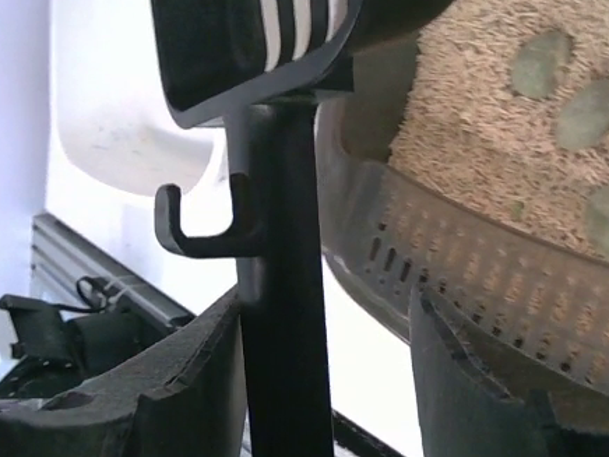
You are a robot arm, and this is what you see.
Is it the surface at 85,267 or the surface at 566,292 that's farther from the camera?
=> That would be the surface at 85,267.
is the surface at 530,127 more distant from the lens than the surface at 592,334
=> Yes
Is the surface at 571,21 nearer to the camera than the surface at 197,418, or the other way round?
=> The surface at 197,418, by the look of it.
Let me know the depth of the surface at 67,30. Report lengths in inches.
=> Maybe 19.9 inches.
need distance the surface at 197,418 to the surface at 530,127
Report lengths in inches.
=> Just about 8.8 inches.
